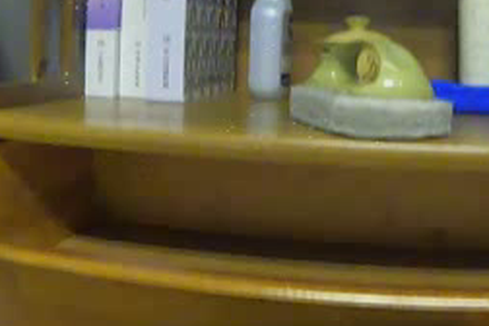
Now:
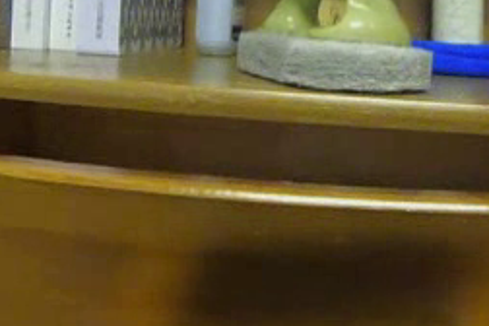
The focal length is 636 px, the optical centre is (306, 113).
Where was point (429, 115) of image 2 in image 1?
[453, 157]
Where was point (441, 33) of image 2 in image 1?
[467, 76]
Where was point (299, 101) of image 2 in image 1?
[341, 149]
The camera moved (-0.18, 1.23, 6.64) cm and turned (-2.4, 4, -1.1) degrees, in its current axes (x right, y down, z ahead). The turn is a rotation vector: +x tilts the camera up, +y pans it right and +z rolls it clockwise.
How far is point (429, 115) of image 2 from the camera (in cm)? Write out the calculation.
In image 1: (453, 157)
Lens distortion: too large to triangulate
Depth ≈ 26.2 cm
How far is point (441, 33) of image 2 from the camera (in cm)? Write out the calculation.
In image 1: (467, 76)
Lens distortion: too large to triangulate
Depth ≈ 52.5 cm
